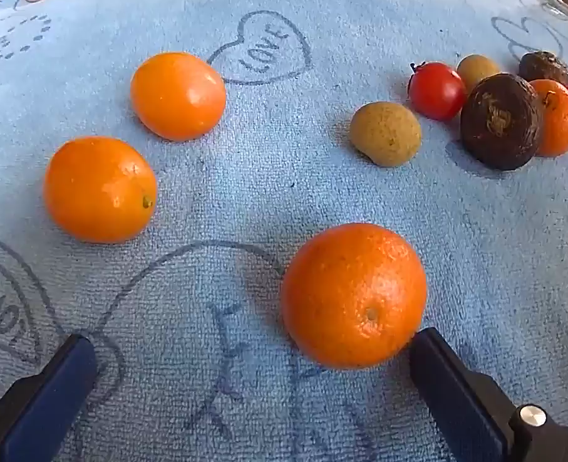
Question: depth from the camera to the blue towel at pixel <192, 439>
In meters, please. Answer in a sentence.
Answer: From the lens, the blue towel at pixel <192, 439> is about 0.090 m away.

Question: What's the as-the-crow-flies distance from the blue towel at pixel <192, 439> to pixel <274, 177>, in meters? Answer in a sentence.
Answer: Measured point to point, the blue towel at pixel <192, 439> and pixel <274, 177> are 0.097 m apart.

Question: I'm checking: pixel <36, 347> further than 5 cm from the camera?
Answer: yep

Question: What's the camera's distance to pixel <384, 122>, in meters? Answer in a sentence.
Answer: Along the camera's viewing axis, pixel <384, 122> is 0.136 m out.

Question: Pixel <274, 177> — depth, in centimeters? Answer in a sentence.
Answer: Pixel <274, 177> sits 14.6 cm from the camera.

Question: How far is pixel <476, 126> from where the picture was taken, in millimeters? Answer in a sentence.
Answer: The distance between the lens and pixel <476, 126> is 148 mm.

